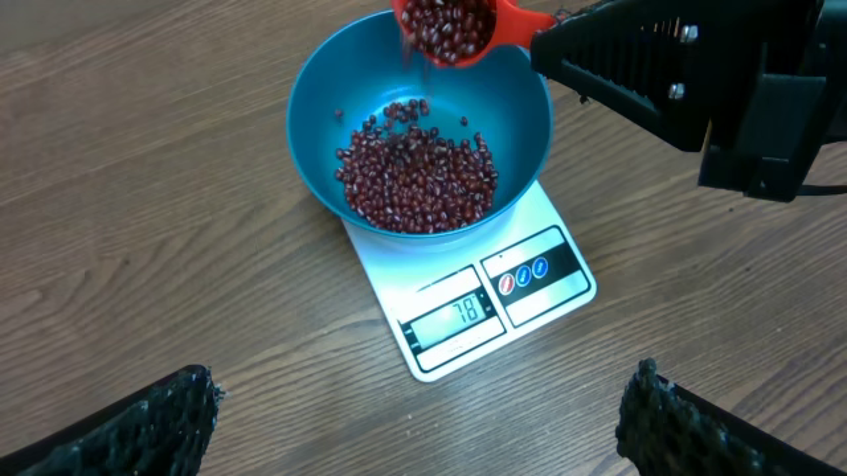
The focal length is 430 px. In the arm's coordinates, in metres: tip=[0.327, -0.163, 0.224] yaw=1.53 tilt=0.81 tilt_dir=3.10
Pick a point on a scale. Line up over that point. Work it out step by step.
Scale: pixel (530, 319)
Where the gripper would land: (422, 396)
Error right in the image ≈ 0.079 m
Error up in the image ≈ 0.054 m
Image right, in the arm's axes = (cos(yaw), sin(yaw)) = (cos(1.53), sin(1.53)) = (0.041, 0.999)
Image up, in the arm's axes = (-sin(yaw), cos(yaw)) = (-0.999, 0.041)
Move = error right × image right + error up × image up = 0.079 × (0.041, 0.999) + 0.054 × (-0.999, 0.041) = (-0.051, 0.081) m
New position = tip + move = (0.327, -0.163) + (-0.051, 0.081) = (0.276, -0.082) m
Distance to move = √((-0.051)² + 0.081²) = 0.096 m
Lined up to begin with (within 0.02 m)? 0.096 ≥ 0.02, so no
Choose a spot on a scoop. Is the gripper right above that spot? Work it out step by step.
Scoop: pixel (457, 24)
Where the gripper would land: (422, 396)
Error right in the image ≈ 0.015 m
Error up in the image ≈ 0.168 m
Image right, in the arm's axes = (cos(yaw), sin(yaw)) = (cos(1.53), sin(1.53)) = (0.041, 0.999)
Image up, in the arm's axes = (-sin(yaw), cos(yaw)) = (-0.999, 0.041)
Move = error right × image right + error up × image up = 0.015 × (0.041, 0.999) + 0.168 × (-0.999, 0.041) = (-0.167, 0.022) m
New position = tip + move = (0.327, -0.163) + (-0.167, 0.022) = (0.160, -0.141) m
Distance to move = √((-0.167)² + 0.022²) = 0.168 m
Lined up (within 0.02 m)? 0.168 ≥ 0.02, so no
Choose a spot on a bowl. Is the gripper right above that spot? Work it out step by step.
Bowl: pixel (307, 93)
Where the gripper would land: (422, 396)
Error right in the image ≈ -0.078 m
Error up in the image ≈ 0.189 m
Image right, in the arm's axes = (cos(yaw), sin(yaw)) = (cos(1.53), sin(1.53)) = (0.041, 0.999)
Image up, in the arm's axes = (-sin(yaw), cos(yaw)) = (-0.999, 0.041)
Move = error right × image right + error up × image up = -0.078 × (0.041, 0.999) + 0.189 × (-0.999, 0.041) = (-0.192, -0.070) m
New position = tip + move = (0.327, -0.163) + (-0.192, -0.070) = (0.135, -0.233) m
Distance to move = √((-0.192)² + (-0.070)²) = 0.204 m
Lined up (within 0.02 m)? 0.204 ≥ 0.02, so no
